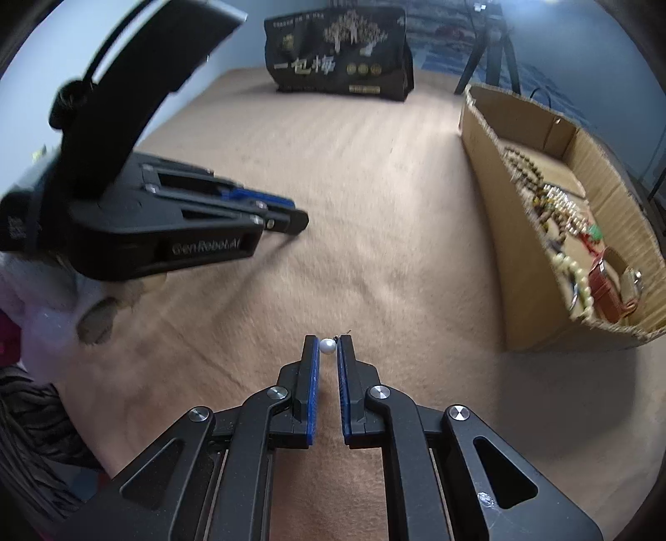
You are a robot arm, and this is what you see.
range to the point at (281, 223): 15 cm.
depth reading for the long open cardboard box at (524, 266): 10 cm.
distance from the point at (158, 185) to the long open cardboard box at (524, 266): 18 cm.
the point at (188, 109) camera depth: 40 cm.
